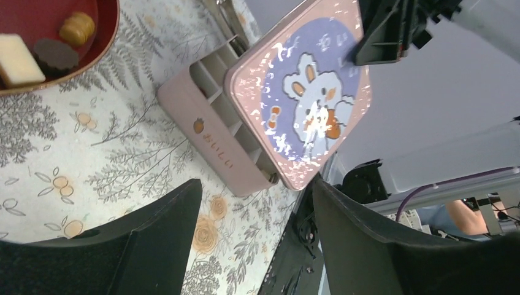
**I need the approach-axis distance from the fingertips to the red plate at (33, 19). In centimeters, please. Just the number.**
14.2

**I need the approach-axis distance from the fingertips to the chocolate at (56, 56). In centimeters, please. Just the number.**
10.8

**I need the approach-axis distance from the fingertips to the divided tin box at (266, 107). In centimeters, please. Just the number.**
11.0

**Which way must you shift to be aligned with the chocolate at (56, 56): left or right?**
left

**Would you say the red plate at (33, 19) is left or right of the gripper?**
left

